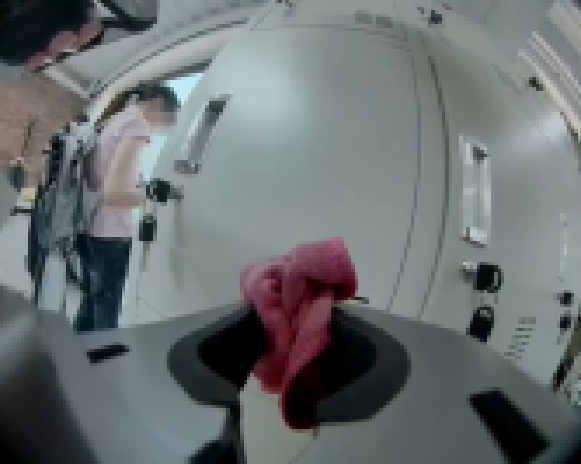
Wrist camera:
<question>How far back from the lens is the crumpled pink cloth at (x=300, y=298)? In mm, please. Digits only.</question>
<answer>87</answer>
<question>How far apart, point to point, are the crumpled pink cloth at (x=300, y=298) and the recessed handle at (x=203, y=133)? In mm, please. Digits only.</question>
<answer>190</answer>
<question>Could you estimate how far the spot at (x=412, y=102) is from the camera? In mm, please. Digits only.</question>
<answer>117</answer>
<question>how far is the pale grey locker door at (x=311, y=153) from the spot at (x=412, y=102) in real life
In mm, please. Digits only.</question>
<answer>127</answer>
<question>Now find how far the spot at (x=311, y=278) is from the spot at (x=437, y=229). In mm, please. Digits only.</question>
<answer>116</answer>
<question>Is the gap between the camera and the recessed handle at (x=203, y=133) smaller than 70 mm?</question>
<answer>no</answer>
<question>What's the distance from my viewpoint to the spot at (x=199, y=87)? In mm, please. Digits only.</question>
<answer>162</answer>
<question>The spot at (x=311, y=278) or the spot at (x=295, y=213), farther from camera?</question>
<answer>spot at (x=295, y=213)</answer>
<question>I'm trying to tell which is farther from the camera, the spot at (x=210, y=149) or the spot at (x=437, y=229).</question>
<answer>spot at (x=210, y=149)</answer>
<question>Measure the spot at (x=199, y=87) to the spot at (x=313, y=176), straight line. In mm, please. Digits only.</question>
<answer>217</answer>
